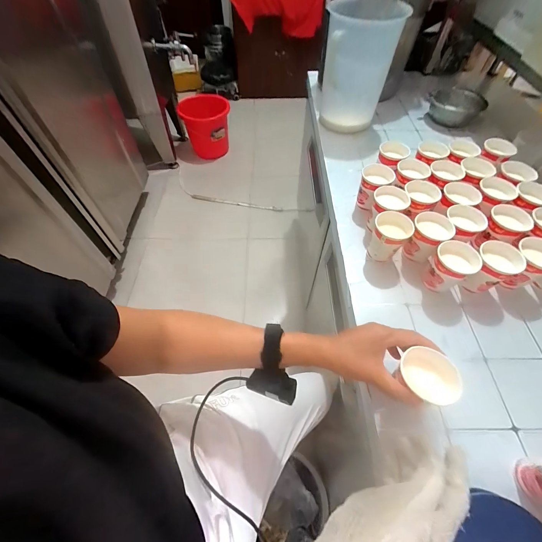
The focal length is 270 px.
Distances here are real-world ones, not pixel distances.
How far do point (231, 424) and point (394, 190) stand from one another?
54.8 cm

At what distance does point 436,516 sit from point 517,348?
352 millimetres

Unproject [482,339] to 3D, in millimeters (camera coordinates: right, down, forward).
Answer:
(360, 117, 454)

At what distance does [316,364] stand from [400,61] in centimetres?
101.1

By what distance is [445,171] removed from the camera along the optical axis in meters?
0.616

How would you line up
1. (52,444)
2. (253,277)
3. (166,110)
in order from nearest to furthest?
1. (52,444)
2. (253,277)
3. (166,110)

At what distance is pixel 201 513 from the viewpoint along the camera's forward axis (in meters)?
0.367

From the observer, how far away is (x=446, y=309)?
0.481m

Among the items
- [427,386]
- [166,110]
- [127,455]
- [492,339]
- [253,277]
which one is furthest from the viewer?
[166,110]

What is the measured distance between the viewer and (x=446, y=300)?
0.487m

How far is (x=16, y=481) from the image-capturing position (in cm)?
13.7

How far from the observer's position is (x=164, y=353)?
352 millimetres

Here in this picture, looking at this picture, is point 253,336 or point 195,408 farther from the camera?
point 195,408

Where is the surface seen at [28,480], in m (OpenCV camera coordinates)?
(-0.127, 0.110, 0.140)

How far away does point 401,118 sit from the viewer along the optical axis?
33.31 inches

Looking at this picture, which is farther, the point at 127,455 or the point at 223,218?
the point at 223,218

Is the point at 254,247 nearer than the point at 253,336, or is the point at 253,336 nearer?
the point at 253,336

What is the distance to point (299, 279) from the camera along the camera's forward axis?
1.738 m

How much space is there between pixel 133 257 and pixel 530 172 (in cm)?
181.6

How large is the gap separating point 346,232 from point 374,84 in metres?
0.492

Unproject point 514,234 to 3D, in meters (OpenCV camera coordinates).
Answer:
(0.451, -0.068, 0.494)

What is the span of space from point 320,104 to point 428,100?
414 mm

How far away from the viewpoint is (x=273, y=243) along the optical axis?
65.42 inches
